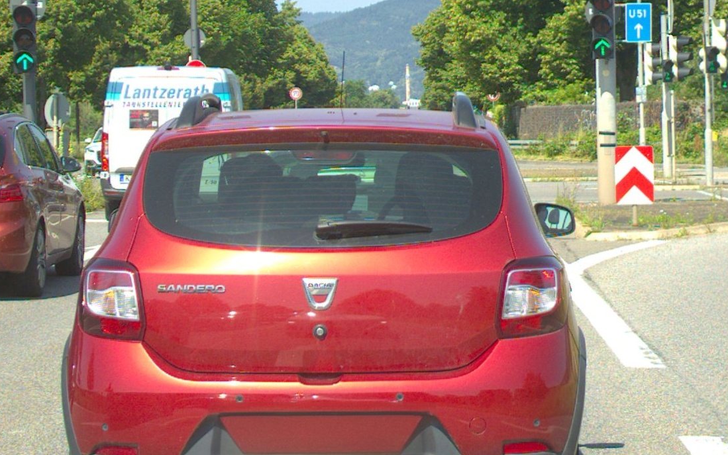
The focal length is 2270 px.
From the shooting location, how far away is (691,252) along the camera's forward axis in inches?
994

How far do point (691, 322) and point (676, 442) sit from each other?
6.35 metres

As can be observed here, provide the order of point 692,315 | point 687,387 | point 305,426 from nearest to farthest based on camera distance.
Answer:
point 305,426
point 687,387
point 692,315

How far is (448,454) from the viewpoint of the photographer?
7.10m

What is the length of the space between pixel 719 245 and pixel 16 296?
33.2ft

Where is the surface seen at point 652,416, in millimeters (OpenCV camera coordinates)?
(1464, 954, 11497)

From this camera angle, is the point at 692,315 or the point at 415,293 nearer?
the point at 415,293

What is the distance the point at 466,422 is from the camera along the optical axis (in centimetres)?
707

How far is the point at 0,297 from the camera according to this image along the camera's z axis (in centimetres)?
1928

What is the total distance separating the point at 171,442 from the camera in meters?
7.13

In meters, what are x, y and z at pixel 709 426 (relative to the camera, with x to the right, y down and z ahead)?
(1.71, 0.98, 11.25)

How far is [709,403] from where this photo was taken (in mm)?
12174

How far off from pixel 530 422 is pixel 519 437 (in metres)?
0.06

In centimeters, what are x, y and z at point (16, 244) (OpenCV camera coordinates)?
(-283, 13, 1859)

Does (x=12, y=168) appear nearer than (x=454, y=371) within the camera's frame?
No

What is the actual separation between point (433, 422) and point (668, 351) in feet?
25.8

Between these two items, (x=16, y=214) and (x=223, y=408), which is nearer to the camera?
(x=223, y=408)

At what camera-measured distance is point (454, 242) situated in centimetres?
708

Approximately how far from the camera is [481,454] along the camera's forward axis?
7.06m

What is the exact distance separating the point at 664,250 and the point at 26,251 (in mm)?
9352

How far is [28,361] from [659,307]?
580 cm

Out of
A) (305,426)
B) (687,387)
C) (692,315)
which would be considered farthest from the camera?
(692,315)

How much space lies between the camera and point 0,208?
18.6 meters
